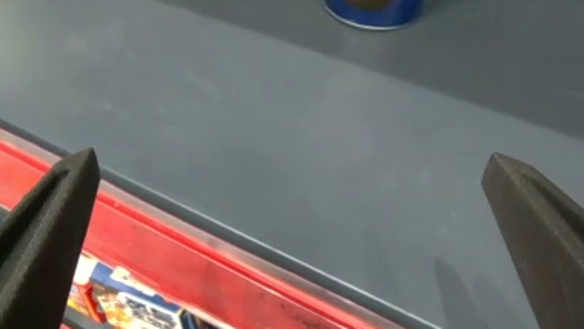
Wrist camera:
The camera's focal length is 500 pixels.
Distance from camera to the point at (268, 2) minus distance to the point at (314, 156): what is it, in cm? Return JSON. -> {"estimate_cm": 7.3}
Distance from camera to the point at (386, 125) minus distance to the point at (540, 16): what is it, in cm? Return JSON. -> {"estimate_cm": -6.0}
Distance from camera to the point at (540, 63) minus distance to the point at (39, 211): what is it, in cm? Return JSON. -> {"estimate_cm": 23.4}
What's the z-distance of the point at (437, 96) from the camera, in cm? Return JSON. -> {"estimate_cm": 31.0}
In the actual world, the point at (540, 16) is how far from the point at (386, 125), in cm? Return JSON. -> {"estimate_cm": 15.1}
